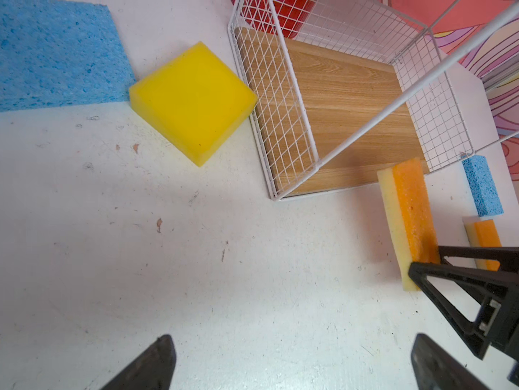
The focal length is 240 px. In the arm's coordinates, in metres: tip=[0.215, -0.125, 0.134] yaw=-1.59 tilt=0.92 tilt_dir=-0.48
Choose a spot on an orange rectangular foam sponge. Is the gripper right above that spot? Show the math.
Orange rectangular foam sponge: at (402, 179)
Going straight down, the gripper lands at: (212, 325)
Error right in the picture: about 0.138 m
Error up in the picture: about 0.117 m
Picture right, in the arm's axes = (cos(yaw), sin(yaw)) = (cos(-1.59), sin(-1.59)) = (-0.019, -1.000)
Picture up, in the arm's axes = (-sin(yaw), cos(yaw)) = (1.000, -0.019)
Move = error right * picture right + error up * picture up = 0.138 * (-0.019, -1.000) + 0.117 * (1.000, -0.019) = (0.114, -0.140) m
Goal = tip + move = (0.215, -0.125) + (0.114, -0.140) = (0.329, -0.265) m
Distance to move = sqrt(0.114^2 + (-0.140)^2) = 0.181 m
Lined up (within 0.02 m)? 0.181 >= 0.02, so no
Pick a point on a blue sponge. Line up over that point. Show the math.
Blue sponge: at (32, 53)
Going straight down, the gripper lands at: (212, 325)
Error right in the picture: about -0.146 m
Error up in the picture: about 0.174 m
Picture right, in the arm's axes = (cos(yaw), sin(yaw)) = (cos(-1.59), sin(-1.59)) = (-0.019, -1.000)
Picture up, in the arm's axes = (-sin(yaw), cos(yaw)) = (1.000, -0.019)
Move = error right * picture right + error up * picture up = -0.146 * (-0.019, -1.000) + 0.174 * (1.000, -0.019) = (0.177, 0.143) m
Goal = tip + move = (0.215, -0.125) + (0.177, 0.143) = (0.392, 0.018) m
Distance to move = sqrt(0.177^2 + 0.143^2) = 0.228 m
Lined up before the move (within 0.02 m)? 0.228 >= 0.02, so no
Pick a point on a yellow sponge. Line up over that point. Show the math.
Yellow sponge: at (193, 99)
Going straight down, the gripper lands at: (212, 325)
Error right in the picture: about -0.040 m
Error up in the picture: about 0.172 m
Picture right, in the arm's axes = (cos(yaw), sin(yaw)) = (cos(-1.59), sin(-1.59)) = (-0.019, -1.000)
Picture up, in the arm's axes = (-sin(yaw), cos(yaw)) = (1.000, -0.019)
Move = error right * picture right + error up * picture up = -0.040 * (-0.019, -1.000) + 0.172 * (1.000, -0.019) = (0.173, 0.037) m
Goal = tip + move = (0.215, -0.125) + (0.173, 0.037) = (0.388, -0.088) m
Distance to move = sqrt(0.173^2 + 0.037^2) = 0.177 m
Lined up before the move (within 0.02 m)? 0.177 >= 0.02, so no
